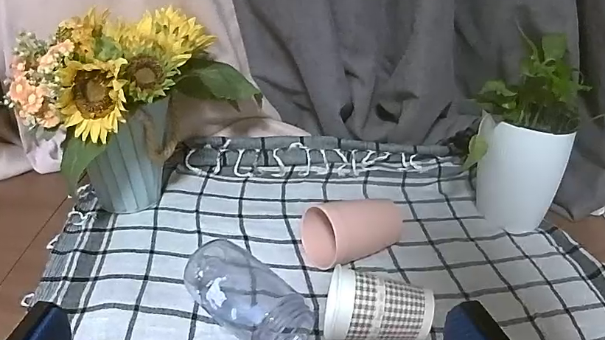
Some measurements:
What depth would a depth sensor at the camera report for the white plant pot located at [518, 177] in centimeters?

52.4

Measure the pink cup for me, longest side. (Unit: centimeters)

12.3

For a 10 cm opening, is the pink cup narrow enough? (Y/N)

Y

Quick one: depth of the pink cup in centimeters?

47.2

